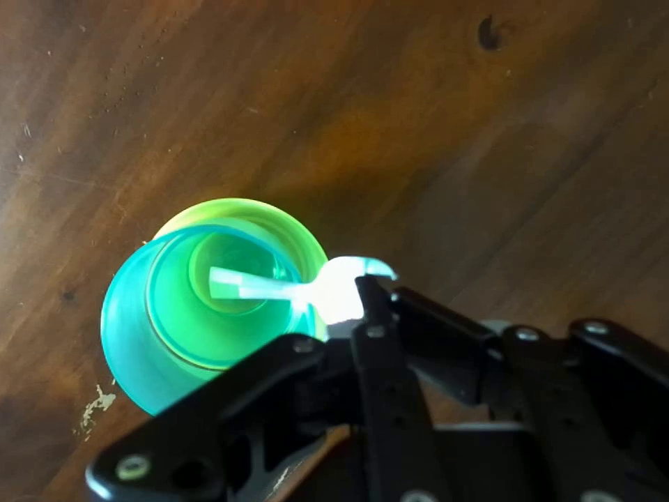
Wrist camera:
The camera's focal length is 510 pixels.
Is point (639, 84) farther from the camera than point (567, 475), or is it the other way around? Point (639, 84).
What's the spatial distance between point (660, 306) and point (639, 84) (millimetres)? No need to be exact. 146 mm.
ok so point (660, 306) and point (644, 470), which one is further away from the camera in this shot Point (660, 306).
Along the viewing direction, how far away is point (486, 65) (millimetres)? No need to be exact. 323 mm.
